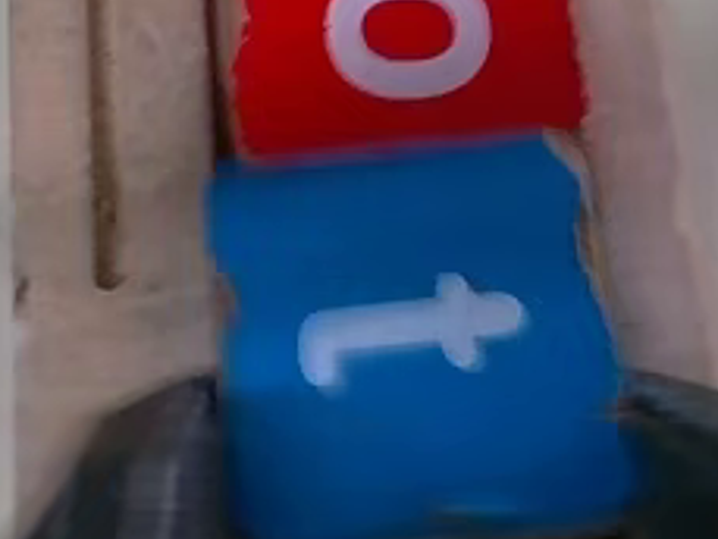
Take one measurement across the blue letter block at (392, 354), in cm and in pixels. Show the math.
Real size ≈ 2.9 cm
Edge pixels: (225, 372), (605, 332)
Apparent size = √((605 - 225)² + (372 - 332)²) = 382 px
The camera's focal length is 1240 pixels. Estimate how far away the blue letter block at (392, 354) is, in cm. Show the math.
Distance from the camera = focal length · real size / apparent size = 1240 · 2.9 / 382 = 9.4 cm
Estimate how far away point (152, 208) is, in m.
0.109
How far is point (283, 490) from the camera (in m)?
0.093
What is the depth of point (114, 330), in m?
0.107
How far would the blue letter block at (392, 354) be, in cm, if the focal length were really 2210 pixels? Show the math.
Distance from the camera = focal length · real size / apparent size = 2210 · 2.9 / 382 = 16.8 cm
